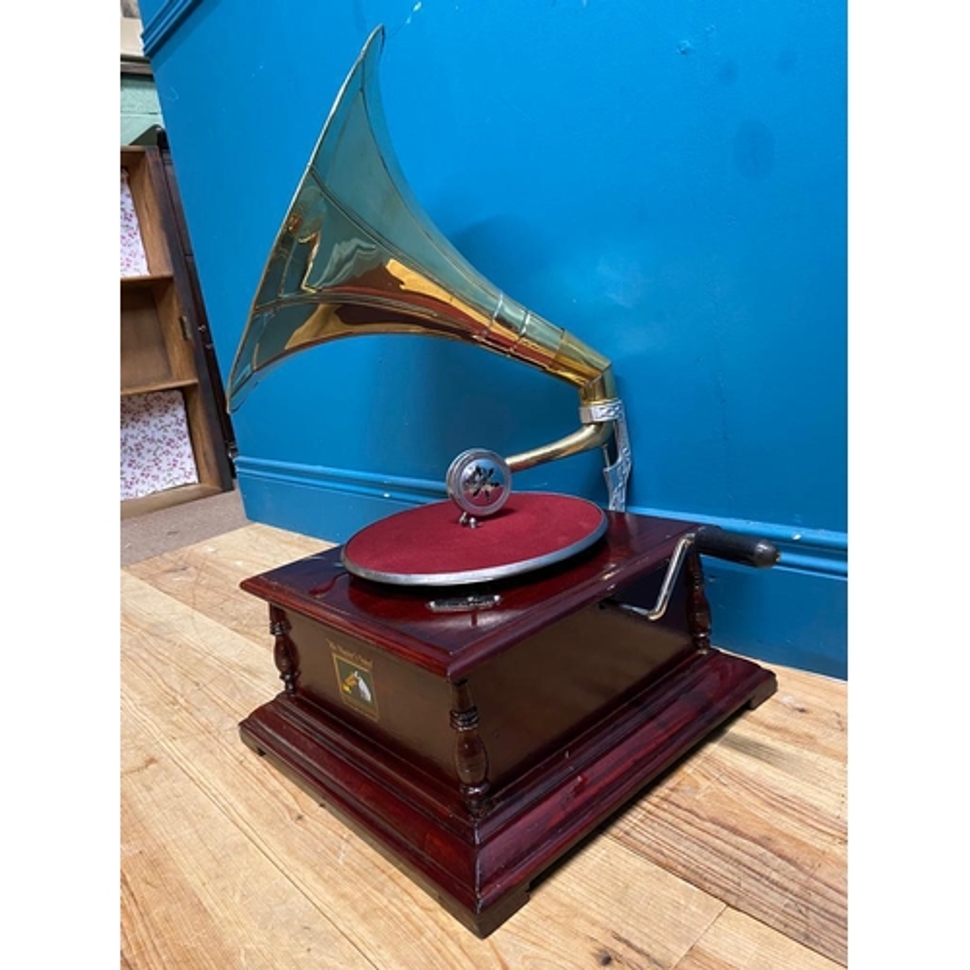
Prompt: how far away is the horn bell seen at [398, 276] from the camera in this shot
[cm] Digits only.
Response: 116.5

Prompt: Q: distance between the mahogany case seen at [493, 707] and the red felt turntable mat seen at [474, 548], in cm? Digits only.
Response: 16.4

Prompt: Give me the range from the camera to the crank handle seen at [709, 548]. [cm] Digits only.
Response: 105.0

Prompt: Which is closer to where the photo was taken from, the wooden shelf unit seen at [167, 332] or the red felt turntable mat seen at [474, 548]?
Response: red felt turntable mat

